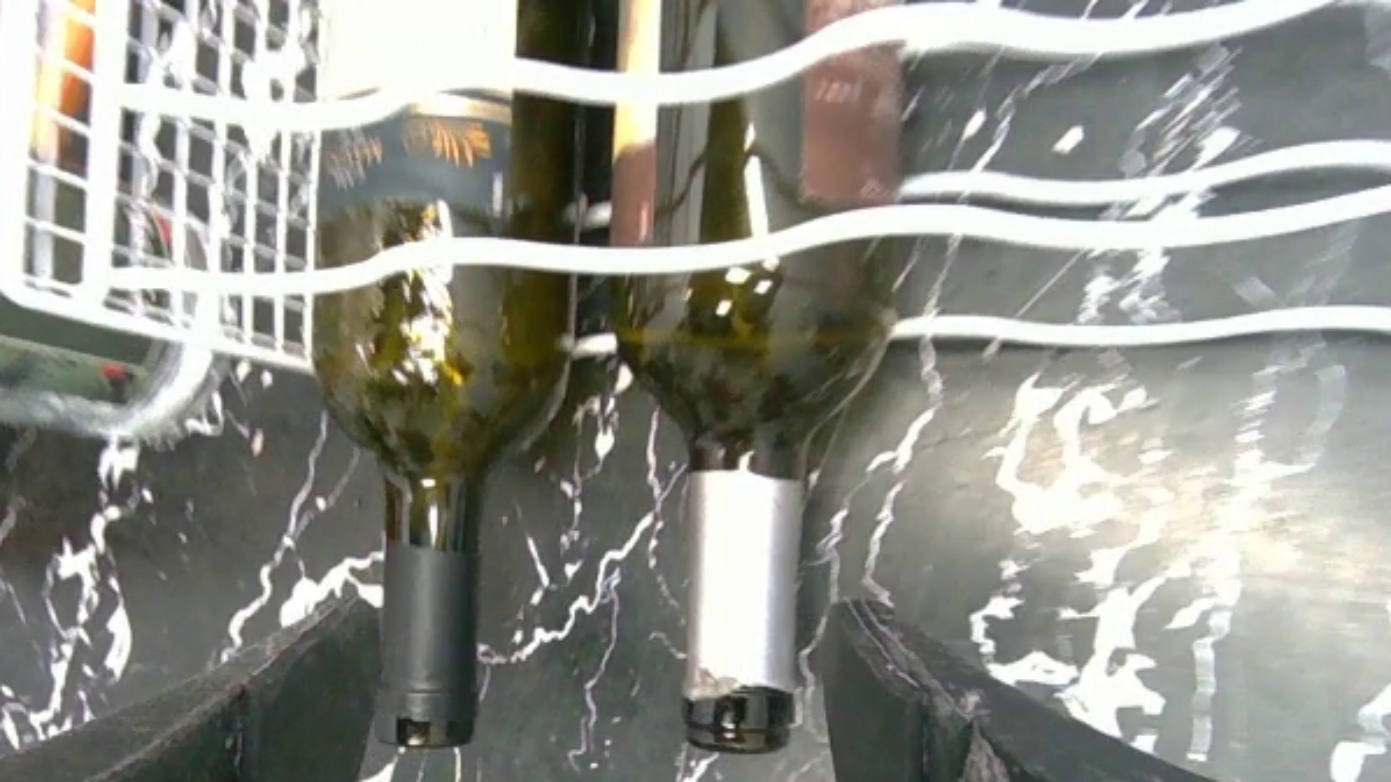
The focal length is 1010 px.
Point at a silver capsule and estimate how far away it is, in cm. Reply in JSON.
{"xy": [743, 599], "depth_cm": 25.1}
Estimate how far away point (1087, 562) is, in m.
0.275
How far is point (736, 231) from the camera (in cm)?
23.2
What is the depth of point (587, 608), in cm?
32.6
